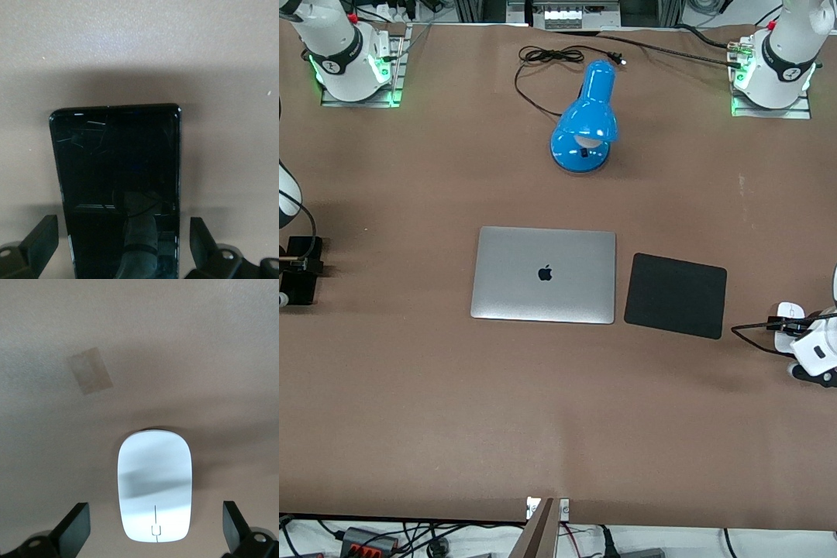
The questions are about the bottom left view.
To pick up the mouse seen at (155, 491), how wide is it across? 6.1 centimeters.
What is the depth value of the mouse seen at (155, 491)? 18.6 centimeters.
